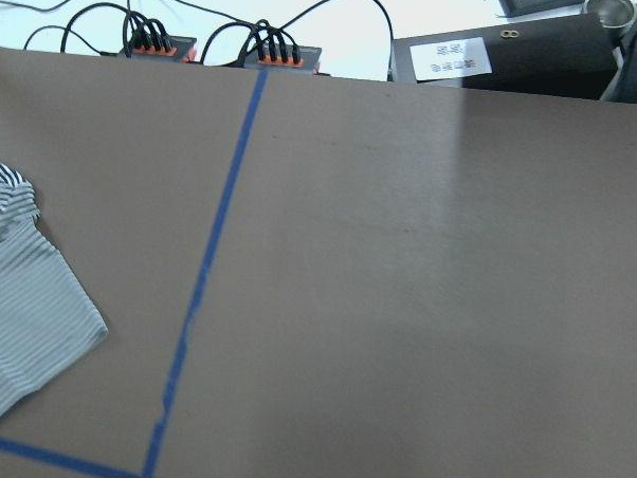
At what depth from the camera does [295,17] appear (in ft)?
2.202

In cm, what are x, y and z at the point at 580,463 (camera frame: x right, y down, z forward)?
(19.1, 16.4, 35.6)

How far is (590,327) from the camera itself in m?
0.389

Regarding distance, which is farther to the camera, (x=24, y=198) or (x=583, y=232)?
(x=24, y=198)

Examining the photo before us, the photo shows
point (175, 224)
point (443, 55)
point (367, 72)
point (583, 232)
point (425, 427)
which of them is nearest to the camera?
point (425, 427)

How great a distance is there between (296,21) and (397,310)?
453 millimetres

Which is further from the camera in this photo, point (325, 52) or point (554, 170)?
point (325, 52)

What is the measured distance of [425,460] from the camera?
0.368 metres

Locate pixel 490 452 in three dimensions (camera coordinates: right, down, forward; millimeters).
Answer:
(128, 159, 365)

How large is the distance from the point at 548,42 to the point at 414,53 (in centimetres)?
14.2

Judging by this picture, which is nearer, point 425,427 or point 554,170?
point 425,427

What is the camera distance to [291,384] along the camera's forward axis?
39.9cm

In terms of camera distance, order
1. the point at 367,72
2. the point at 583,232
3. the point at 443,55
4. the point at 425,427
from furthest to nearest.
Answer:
the point at 367,72 → the point at 443,55 → the point at 583,232 → the point at 425,427

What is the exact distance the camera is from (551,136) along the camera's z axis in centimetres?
45.3

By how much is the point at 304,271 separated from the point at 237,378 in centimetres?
10.6

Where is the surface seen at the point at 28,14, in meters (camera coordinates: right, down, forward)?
(-0.448, -0.347, 0.748)

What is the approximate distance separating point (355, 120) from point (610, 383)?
12.36 inches

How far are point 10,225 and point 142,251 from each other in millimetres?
147

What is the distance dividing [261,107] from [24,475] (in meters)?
0.390

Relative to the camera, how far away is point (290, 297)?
0.426 m

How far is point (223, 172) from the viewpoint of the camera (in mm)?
479

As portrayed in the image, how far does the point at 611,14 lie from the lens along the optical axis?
0.572 metres

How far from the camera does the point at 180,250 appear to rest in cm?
45.5
